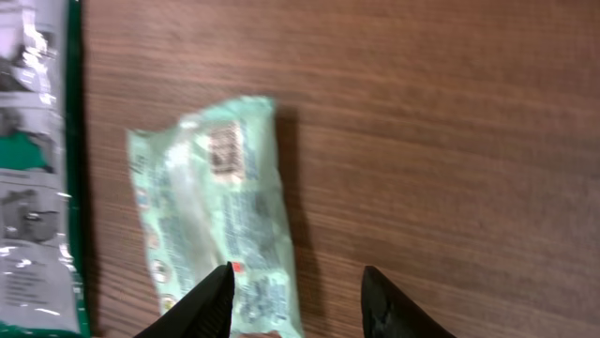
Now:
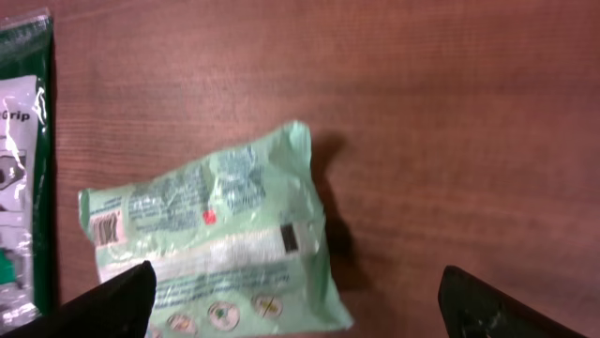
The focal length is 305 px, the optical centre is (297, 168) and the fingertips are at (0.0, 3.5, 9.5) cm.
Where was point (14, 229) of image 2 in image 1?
[42, 111]
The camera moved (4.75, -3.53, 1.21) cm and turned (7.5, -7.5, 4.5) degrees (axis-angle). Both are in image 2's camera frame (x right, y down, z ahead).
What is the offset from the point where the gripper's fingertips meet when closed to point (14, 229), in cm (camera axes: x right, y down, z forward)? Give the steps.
Same point in image 1: (42, 111)
Lens distortion: small
Corrected for the turn = (42, 111) rotated by (-7.5, 7.5, -4.5) degrees = (104, 171)
Parallax in x = 104 - 14 = 90 px
Pixels from centre = 104 - 297 = -193 px
Depth = (focal length × move right - pixels from centre × move ahead) / parallax = (305 × 4.75 - (-193) × 1.21) / 90 = (1448.75 - (-233.53)) / 90 = 1682.28 / 90 = 18.7 cm
Right of the camera ≈ -17.5 cm
Down from the camera ≈ 3.8 cm
Offset = (right, down, depth) - fingertips = (-17.5, 3.8, 18.7) - (0.0, 3.5, 9.5) = (-17.5, 0.3, 9.2) cm
If I closed now, would that point be between the fingertips? no
